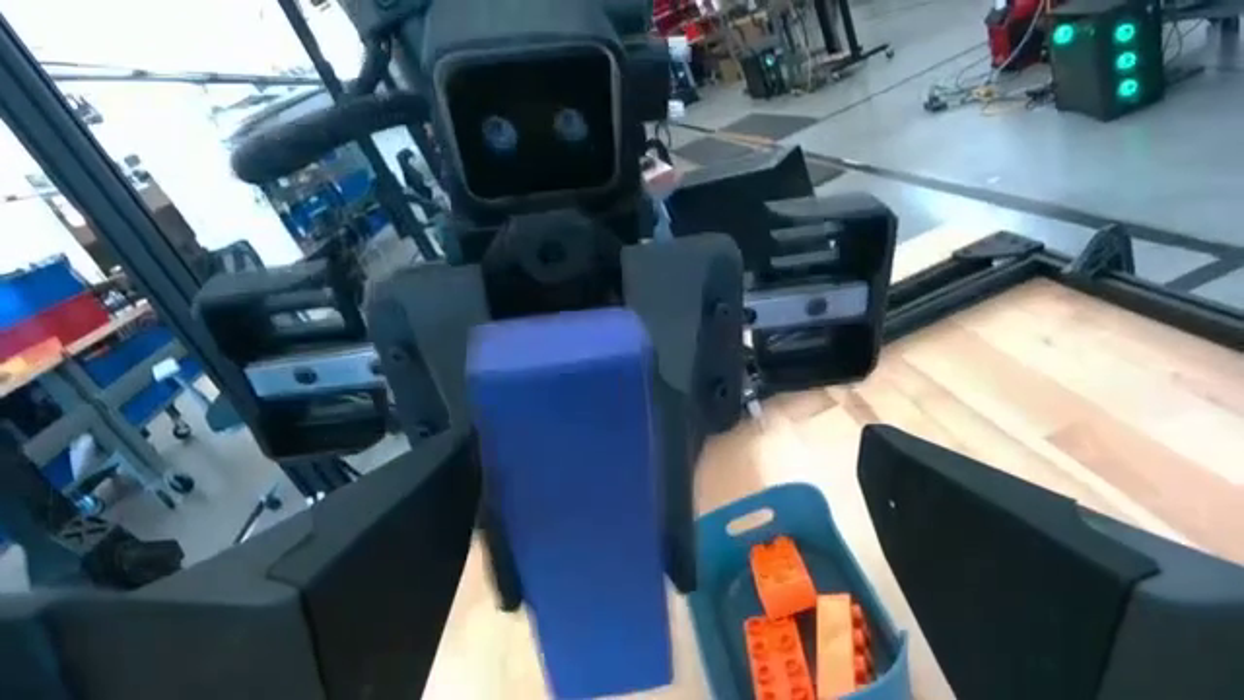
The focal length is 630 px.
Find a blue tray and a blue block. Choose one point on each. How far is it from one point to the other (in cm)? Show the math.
Blue tray: pixel (724, 599), depth ≈ 42.3 cm
Blue block: pixel (558, 368), depth ≈ 8.9 cm
Gap in the image plane ≈ 18.8 cm
Depth gap = 42.3 - 8.9 = 33.4 cm
Straight-line distance = sqrt(gap in the image plane^2 + depth gap^2) = sqrt(18.8^2 + 33.4^2) = 38.3 cm
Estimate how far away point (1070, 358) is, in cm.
49.3
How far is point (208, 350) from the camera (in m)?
0.54
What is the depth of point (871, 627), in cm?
35.5
